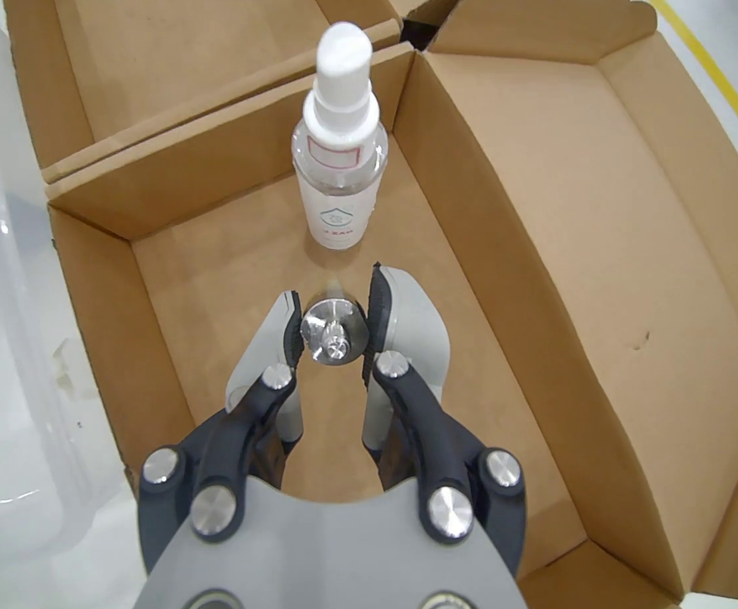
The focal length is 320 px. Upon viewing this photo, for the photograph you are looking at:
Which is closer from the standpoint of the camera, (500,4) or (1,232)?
(1,232)

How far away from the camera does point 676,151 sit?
0.252m

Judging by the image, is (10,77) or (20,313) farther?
(10,77)

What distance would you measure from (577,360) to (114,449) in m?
0.220

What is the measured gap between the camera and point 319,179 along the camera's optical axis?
0.408 ft

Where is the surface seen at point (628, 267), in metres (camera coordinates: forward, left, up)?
(0.187, -0.152, 0.021)

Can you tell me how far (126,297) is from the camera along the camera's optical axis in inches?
6.95

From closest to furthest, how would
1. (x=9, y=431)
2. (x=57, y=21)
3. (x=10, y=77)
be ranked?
(x=10, y=77) → (x=9, y=431) → (x=57, y=21)

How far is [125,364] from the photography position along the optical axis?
15.3 cm

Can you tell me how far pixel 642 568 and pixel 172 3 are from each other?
1.668 ft

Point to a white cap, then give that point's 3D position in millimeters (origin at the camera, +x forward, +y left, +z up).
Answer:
[343,98], at (89, 8, 61)

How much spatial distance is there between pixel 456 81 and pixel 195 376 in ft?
0.771

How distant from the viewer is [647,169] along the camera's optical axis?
242 millimetres

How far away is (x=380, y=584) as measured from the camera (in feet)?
0.164

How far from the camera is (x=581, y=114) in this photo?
21.8 cm

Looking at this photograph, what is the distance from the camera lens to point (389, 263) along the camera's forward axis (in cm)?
21.9

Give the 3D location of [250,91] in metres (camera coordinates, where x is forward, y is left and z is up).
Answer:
(0.155, 0.063, 0.112)
